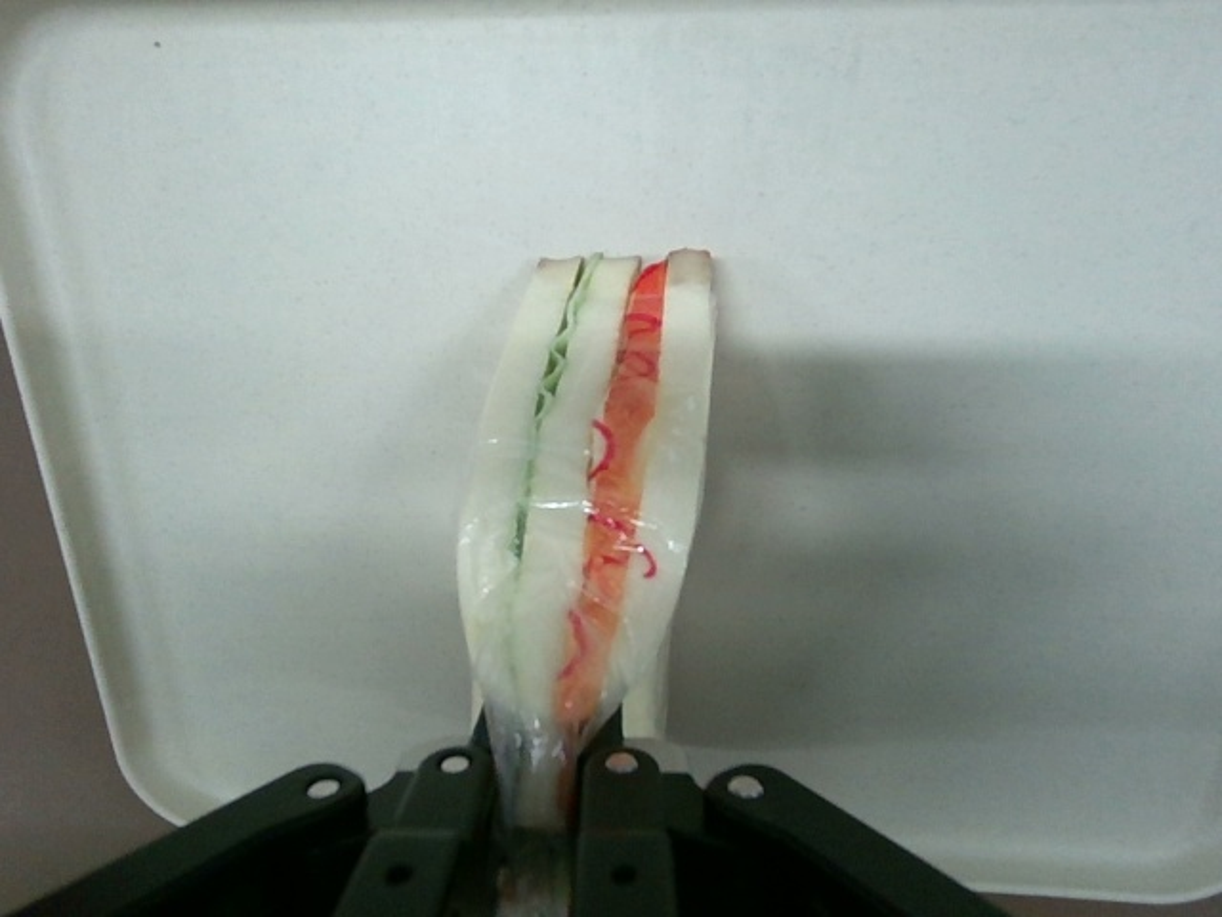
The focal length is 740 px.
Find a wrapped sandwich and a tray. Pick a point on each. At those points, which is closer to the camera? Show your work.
Wrapped sandwich: at (583, 518), depth ≈ 13.9 cm
Tray: at (993, 230), depth ≈ 18.8 cm
Depths: 13.9 < 18.8
Closer: wrapped sandwich
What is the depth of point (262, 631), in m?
0.247
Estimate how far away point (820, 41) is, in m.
0.179
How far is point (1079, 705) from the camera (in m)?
0.228
